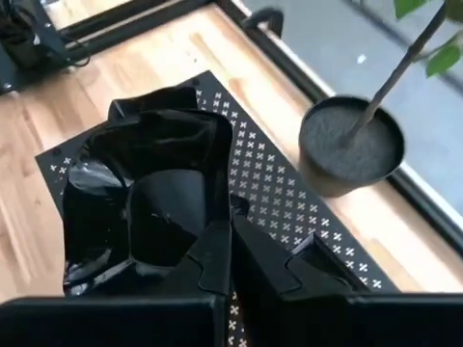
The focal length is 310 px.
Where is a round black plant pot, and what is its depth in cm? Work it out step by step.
Pixel: (340, 168)
Opposite edges: (300, 160), (396, 123)
Apparent size = √((396 - 300)² + (160 - 123)²) = 103 px
True size ≈ 12.7 cm
Depth = focal length · true size / apparent size = 310 · 12.7 / 103 = 38.2 cm
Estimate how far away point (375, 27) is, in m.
1.787
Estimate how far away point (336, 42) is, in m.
1.742
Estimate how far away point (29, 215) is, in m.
0.441
